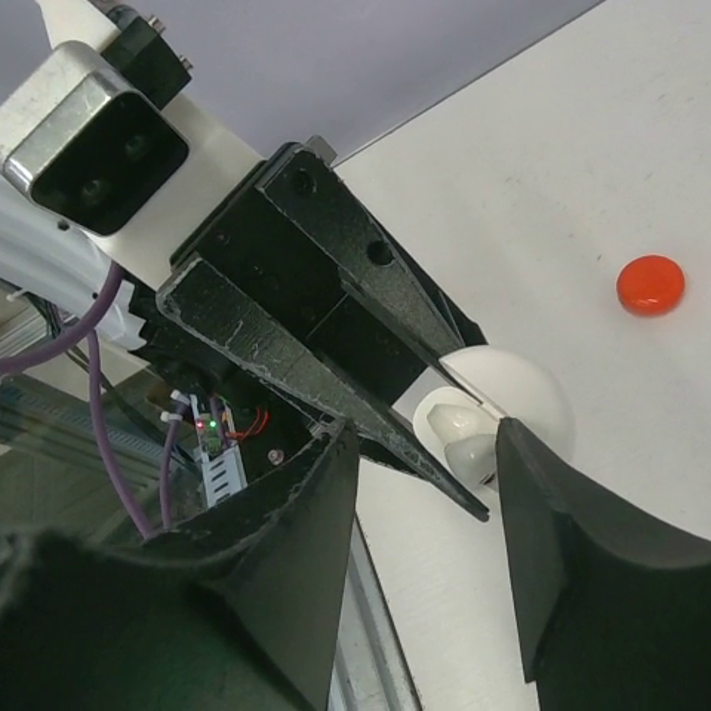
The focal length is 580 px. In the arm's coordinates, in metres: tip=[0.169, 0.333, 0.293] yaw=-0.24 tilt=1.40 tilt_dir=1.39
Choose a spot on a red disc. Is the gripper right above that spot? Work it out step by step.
Red disc: pixel (649, 285)
Going straight down, the gripper lands at: (450, 451)
Gap right in the image ≈ 0.079 m
Gap up in the image ≈ 0.204 m
Image right, in the arm's axes = (cos(yaw), sin(yaw)) = (cos(-0.24), sin(-0.24)) = (0.971, -0.238)
Image up, in the arm's axes = (-sin(yaw), cos(yaw)) = (0.238, 0.971)
Move = gap right * image right + gap up * image up = 0.079 * (0.971, -0.238) + 0.204 * (0.238, 0.971) = (0.125, 0.179) m
Target = tip + move = (0.169, 0.333) + (0.125, 0.179) = (0.294, 0.512) m
Length of the move = sqrt(0.125^2 + 0.179^2) = 0.218 m
Lined up (within 0.02 m)? 0.218 >= 0.02, so no
